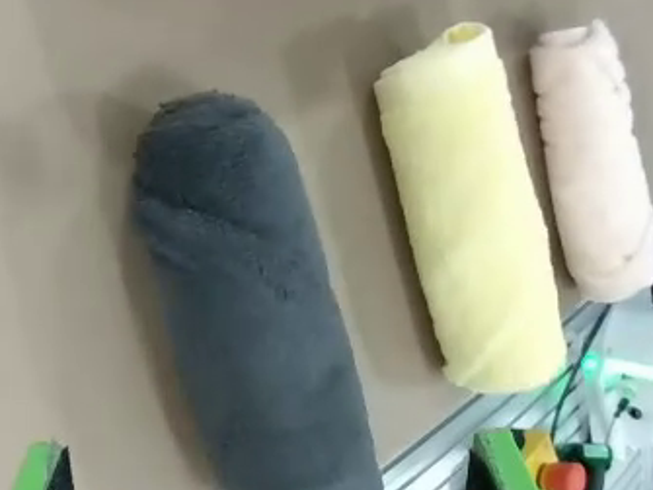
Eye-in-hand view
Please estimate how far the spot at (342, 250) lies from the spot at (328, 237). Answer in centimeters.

1.3 cm

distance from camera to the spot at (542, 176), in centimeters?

55.2 cm

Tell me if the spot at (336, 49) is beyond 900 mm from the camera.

no

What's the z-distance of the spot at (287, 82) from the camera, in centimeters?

38.3 cm

